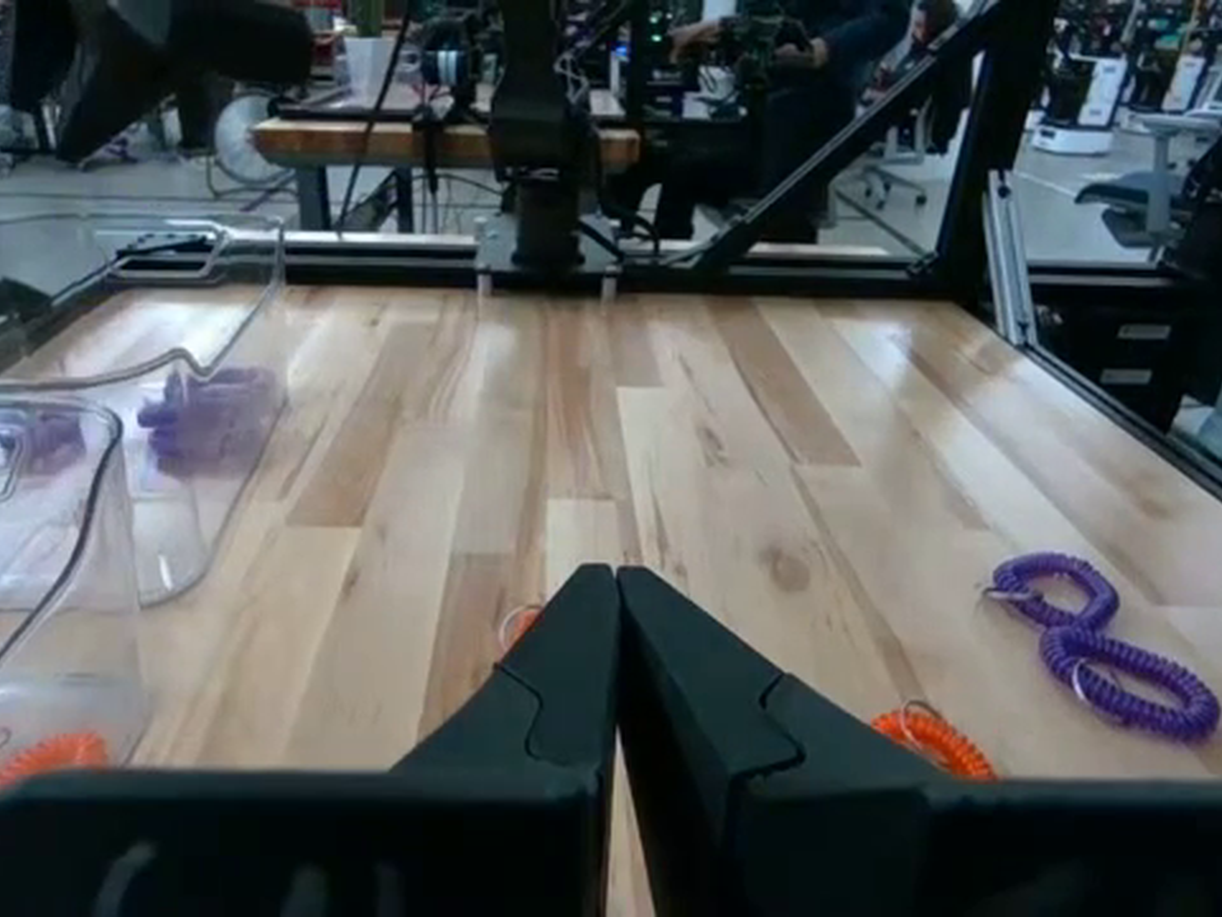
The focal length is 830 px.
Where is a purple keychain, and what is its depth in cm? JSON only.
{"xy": [1073, 645], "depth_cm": 31.9}
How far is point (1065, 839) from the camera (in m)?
0.036
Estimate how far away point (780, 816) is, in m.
0.054
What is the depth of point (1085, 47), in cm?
317.7
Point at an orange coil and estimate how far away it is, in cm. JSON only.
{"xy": [920, 727], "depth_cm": 27.4}
